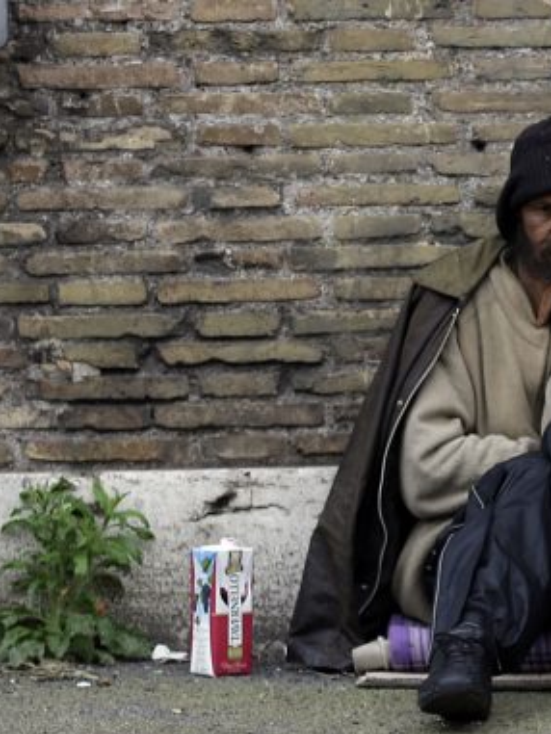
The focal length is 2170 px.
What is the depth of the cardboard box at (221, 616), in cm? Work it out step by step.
Endpoints: (222, 539), (220, 676)
Real span ≈ 37.0 cm
Span in pixels = √((222 − 220)² + (676 − 539)²) = 137 px
Distance = focal length × real span ÷ span in pixels = 2170 × 37.0 ÷ 137 = 586.1 cm
